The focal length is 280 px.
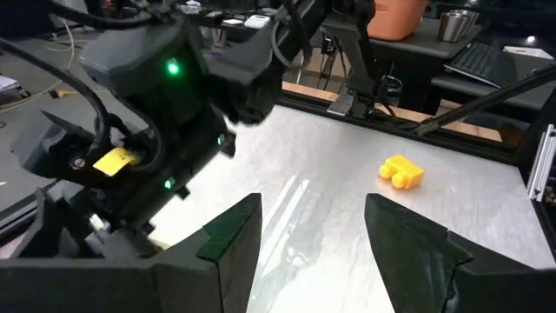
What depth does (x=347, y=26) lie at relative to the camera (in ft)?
1.470

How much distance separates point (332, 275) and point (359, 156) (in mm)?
310

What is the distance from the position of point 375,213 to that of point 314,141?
57.9 cm

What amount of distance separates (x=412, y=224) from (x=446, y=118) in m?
0.695

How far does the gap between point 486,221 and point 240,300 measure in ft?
1.829

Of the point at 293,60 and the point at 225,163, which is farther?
the point at 225,163

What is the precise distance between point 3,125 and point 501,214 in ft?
10.775

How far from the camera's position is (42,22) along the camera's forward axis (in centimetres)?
418.6

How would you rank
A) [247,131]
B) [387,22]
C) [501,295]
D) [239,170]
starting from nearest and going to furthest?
[501,295]
[239,170]
[247,131]
[387,22]

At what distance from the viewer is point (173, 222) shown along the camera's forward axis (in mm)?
447

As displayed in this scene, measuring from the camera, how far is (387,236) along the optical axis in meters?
0.085

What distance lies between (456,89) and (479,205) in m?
0.526

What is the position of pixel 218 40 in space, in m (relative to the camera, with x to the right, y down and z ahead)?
(-0.738, -1.412, 3.335)

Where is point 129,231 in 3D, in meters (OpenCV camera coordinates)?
(-0.102, 0.049, 0.188)

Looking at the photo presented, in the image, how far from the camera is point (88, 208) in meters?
0.204

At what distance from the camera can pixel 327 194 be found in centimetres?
52.0

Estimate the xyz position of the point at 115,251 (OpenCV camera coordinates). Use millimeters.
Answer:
(-103, 57, 173)

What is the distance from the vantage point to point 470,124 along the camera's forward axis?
0.779 m

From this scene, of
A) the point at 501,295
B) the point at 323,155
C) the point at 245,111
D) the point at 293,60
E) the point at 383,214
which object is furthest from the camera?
the point at 323,155

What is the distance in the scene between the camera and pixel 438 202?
521mm

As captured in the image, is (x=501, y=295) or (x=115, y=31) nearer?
(x=501, y=295)

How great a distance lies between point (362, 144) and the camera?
66.9cm

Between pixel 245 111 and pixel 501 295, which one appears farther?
pixel 245 111
